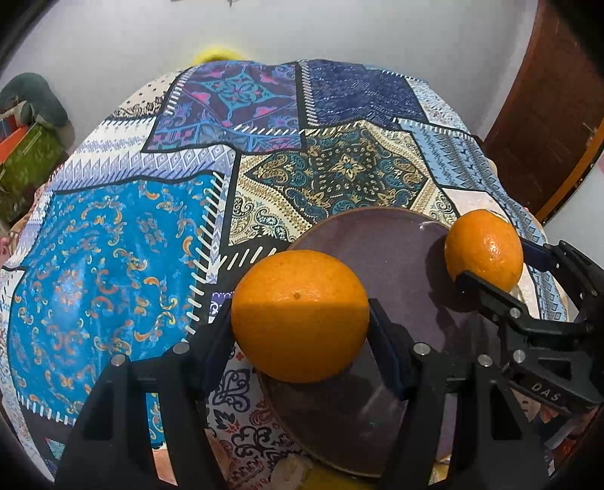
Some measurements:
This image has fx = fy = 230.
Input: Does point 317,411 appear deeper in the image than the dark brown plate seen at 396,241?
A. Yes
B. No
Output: B.
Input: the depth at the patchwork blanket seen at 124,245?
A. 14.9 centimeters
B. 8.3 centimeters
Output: A.
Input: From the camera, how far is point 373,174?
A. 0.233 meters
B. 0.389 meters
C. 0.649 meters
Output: A.
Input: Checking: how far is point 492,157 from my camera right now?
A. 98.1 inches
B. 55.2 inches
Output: B.
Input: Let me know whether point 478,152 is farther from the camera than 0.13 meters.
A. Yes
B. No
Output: A.
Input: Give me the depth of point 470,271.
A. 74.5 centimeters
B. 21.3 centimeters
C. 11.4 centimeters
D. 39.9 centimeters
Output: C.
